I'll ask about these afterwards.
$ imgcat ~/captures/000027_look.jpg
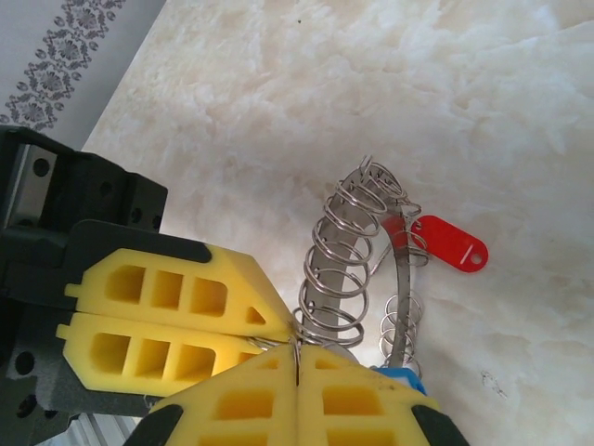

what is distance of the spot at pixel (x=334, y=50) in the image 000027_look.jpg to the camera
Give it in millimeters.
352
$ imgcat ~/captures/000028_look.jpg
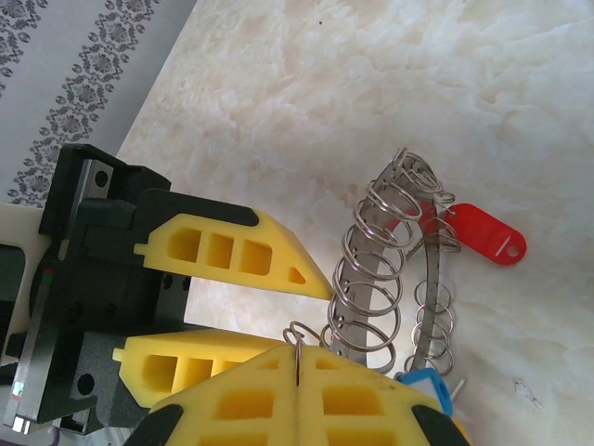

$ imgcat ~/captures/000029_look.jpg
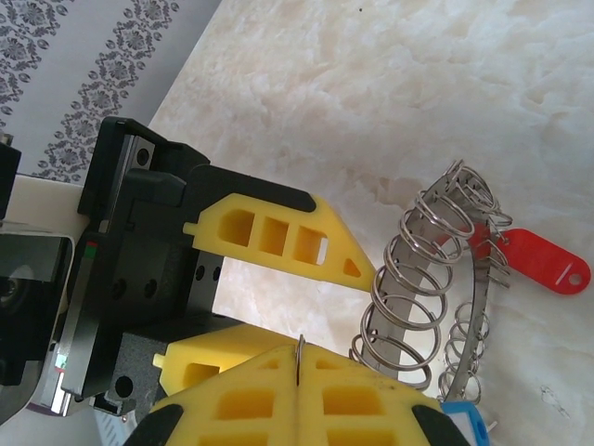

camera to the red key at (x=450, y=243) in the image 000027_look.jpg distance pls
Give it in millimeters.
230
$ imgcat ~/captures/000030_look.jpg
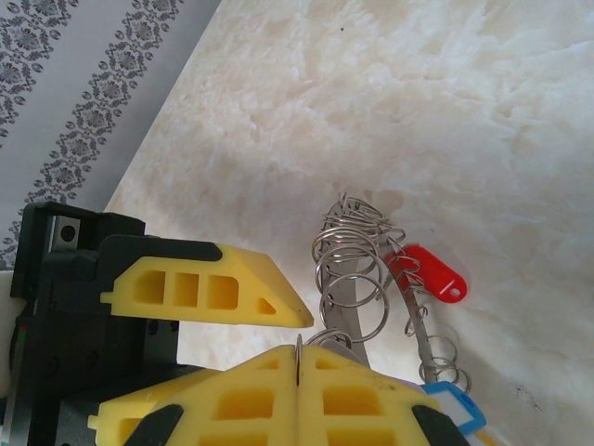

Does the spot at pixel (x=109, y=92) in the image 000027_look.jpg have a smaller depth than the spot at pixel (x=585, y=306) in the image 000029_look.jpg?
no
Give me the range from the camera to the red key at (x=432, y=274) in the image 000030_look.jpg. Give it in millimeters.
240
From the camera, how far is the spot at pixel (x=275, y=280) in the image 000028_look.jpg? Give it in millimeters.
118
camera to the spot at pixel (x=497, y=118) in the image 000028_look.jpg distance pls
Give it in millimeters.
244
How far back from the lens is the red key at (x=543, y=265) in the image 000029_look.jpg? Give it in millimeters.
199
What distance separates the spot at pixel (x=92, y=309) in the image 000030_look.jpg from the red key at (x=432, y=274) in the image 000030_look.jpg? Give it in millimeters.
198
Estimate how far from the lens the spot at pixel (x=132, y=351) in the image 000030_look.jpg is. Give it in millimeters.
148
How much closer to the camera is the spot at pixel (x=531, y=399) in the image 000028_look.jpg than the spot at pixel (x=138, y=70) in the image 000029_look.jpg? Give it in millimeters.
465
